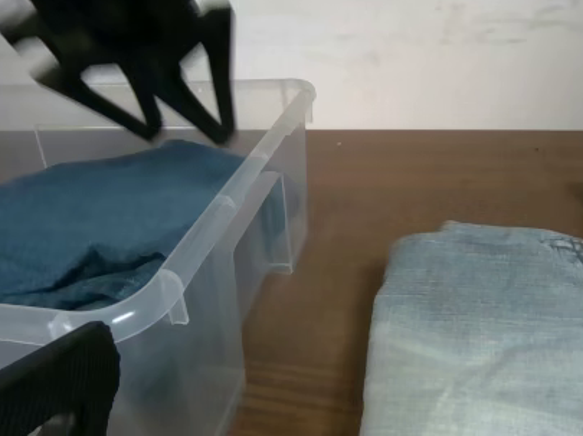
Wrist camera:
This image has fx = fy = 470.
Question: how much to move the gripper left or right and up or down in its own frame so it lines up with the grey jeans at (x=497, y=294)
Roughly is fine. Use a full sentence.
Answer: To line the gripper up with the grey jeans at (x=497, y=294) in its own frame, it should move 0.09 meters right and 0.11 meters down.

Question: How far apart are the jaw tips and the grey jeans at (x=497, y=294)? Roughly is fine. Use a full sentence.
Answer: The grey jeans at (x=497, y=294) are located 0.20 meters from the end effector's fingertips.

